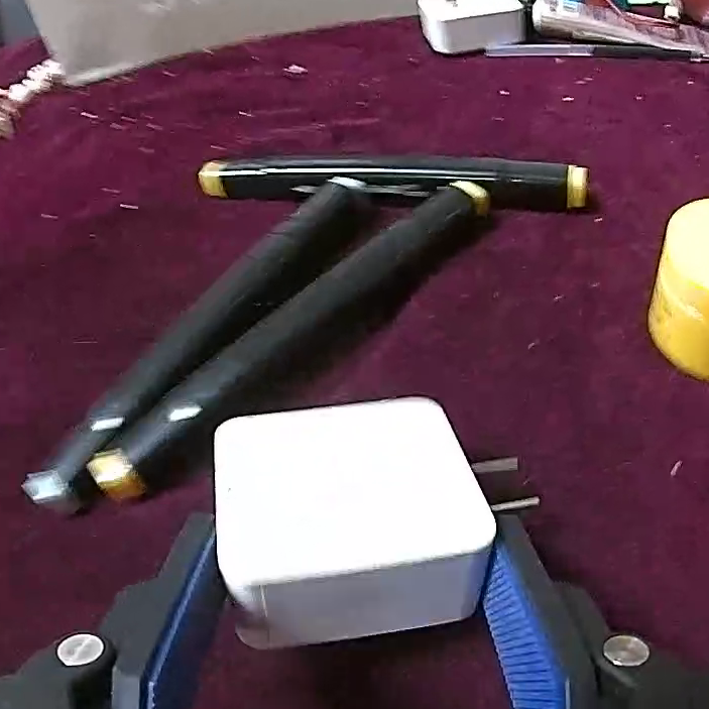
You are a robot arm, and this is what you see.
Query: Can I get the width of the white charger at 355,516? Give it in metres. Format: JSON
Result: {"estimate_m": 0.046}
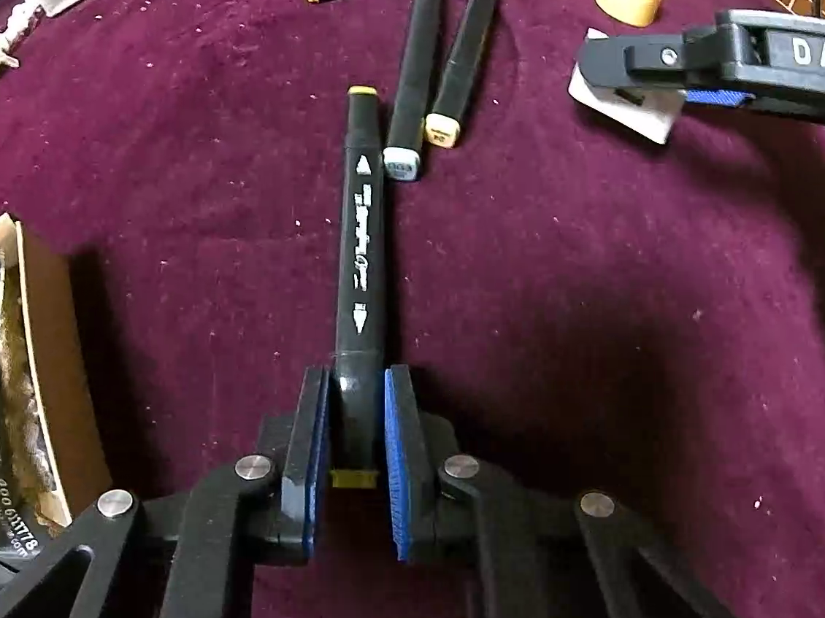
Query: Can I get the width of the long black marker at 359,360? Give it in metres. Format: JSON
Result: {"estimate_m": 0.013}
